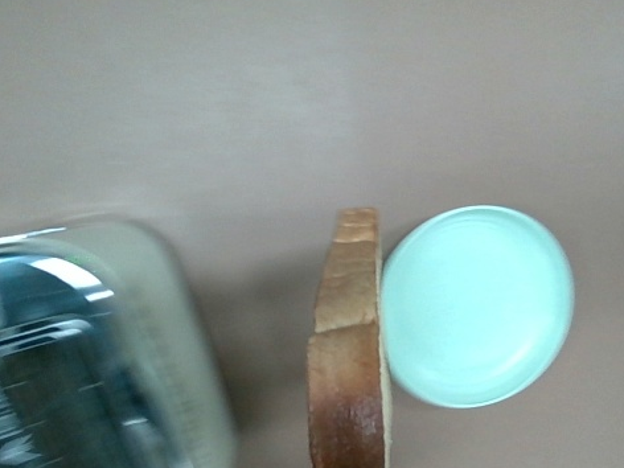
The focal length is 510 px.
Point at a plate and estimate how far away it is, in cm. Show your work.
Location: (477, 286)
Edges: (477, 206), (477, 406)
Size in pixels = 406 − 206 = 200 px
Physical size ≈ 19.8 cm
Distance from the camera = focal length × physical size ÷ size in pixels = 510 × 19.8 ÷ 200 = 50.5 cm
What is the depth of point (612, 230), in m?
0.528
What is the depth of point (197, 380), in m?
0.375
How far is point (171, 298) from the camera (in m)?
0.375
